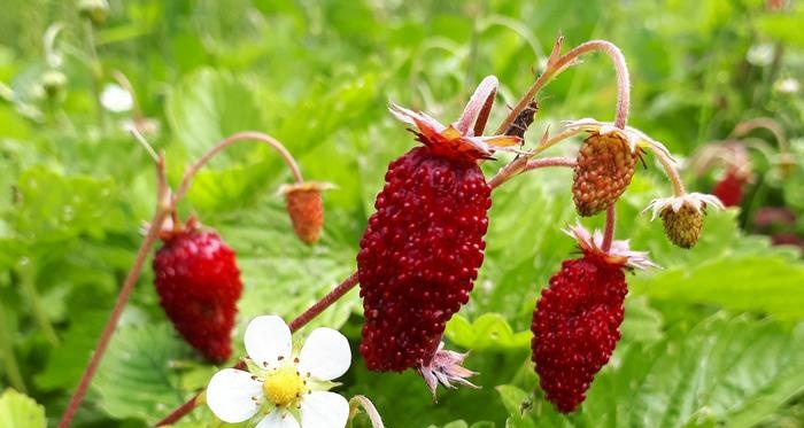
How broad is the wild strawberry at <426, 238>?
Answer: Approx. 11 mm.
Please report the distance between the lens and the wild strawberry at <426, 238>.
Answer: Approx. 124 mm.
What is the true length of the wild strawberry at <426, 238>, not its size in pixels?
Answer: Approx. 28 mm.
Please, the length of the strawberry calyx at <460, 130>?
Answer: Approx. 12 mm.
